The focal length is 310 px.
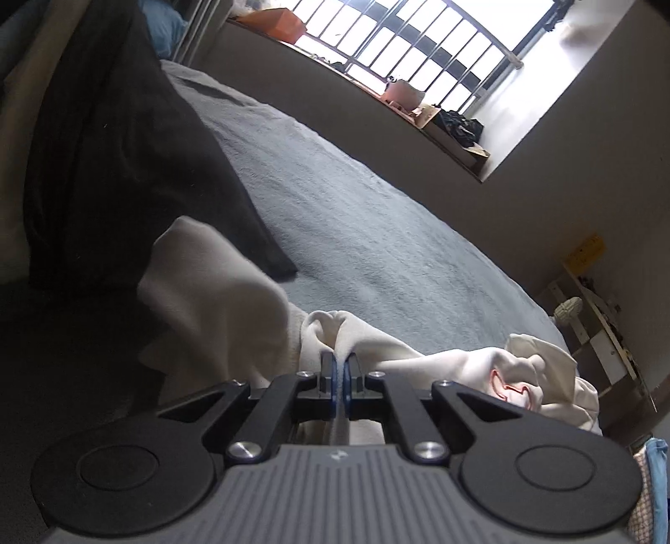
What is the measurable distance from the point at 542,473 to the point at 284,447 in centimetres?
5.5

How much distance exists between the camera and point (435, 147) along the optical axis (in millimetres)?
1242

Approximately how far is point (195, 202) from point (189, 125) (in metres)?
0.086

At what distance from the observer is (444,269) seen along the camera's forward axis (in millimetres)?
512

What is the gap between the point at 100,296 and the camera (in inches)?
5.72

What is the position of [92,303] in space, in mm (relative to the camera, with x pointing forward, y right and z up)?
(139, -142, -13)

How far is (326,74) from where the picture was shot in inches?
44.03

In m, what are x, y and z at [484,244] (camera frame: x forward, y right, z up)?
(1.444, 0.738, 0.188)

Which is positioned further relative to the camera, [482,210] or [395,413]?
[482,210]

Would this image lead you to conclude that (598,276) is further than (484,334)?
Yes

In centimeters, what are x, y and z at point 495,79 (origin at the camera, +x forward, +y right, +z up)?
(154.1, 103.8, 133.4)

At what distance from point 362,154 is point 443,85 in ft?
3.163

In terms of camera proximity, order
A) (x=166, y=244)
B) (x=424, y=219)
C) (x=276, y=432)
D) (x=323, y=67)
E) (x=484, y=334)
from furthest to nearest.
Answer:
1. (x=323, y=67)
2. (x=424, y=219)
3. (x=484, y=334)
4. (x=166, y=244)
5. (x=276, y=432)

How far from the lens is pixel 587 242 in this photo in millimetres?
1327

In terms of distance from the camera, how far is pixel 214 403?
0.264 ft

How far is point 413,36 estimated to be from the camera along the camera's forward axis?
1.490m

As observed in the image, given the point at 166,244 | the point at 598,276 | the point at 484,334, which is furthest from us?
the point at 598,276

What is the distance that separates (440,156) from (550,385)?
1148mm

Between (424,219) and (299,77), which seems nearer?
(424,219)

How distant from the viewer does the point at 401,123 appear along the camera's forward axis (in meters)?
1.205

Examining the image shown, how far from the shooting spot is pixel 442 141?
52.11 inches

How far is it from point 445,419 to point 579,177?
5.627 ft
